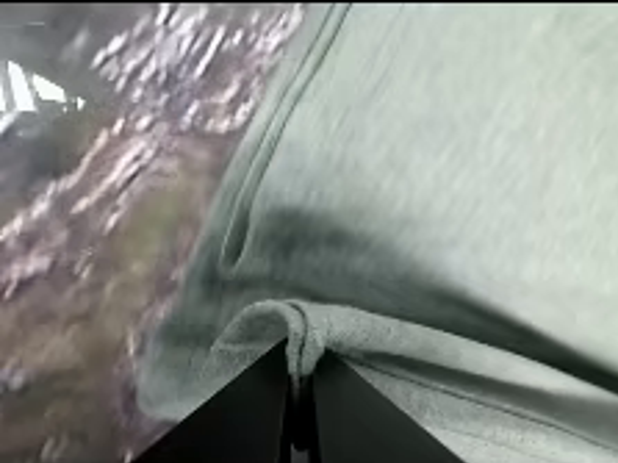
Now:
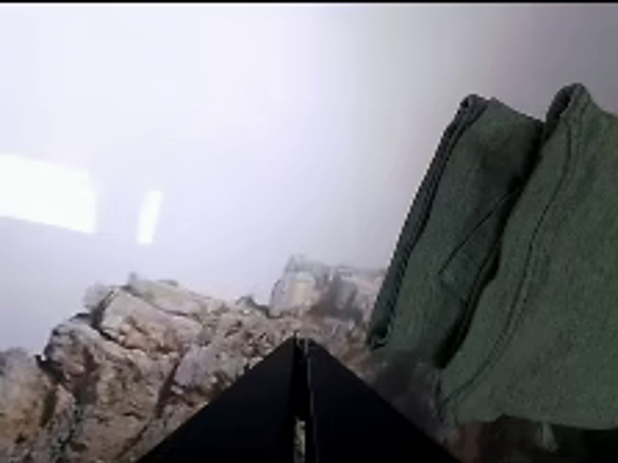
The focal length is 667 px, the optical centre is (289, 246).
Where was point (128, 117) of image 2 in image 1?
out of view
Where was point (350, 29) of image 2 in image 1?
out of view
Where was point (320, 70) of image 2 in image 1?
out of view
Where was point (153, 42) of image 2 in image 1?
out of view
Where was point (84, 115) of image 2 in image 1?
out of view
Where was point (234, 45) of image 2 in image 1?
out of view
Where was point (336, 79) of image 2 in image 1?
out of view
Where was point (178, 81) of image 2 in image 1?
out of view
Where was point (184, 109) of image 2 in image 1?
out of view
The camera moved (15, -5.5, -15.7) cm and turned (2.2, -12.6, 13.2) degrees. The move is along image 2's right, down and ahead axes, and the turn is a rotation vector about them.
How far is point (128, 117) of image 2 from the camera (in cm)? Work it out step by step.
Same point in image 1: out of view, so can't triangulate
Depth by eye ≈ 35.3 cm
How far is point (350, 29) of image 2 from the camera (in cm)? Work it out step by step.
Same point in image 1: out of view, so can't triangulate
Depth by eye ≈ 36.0 cm
